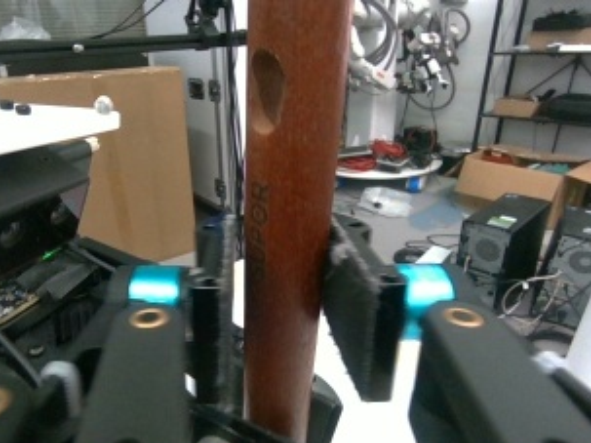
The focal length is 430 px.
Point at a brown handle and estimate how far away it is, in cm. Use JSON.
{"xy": [299, 30], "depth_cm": 7.0}
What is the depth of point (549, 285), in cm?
143.0
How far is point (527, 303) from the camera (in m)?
1.493
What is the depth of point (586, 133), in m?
2.412
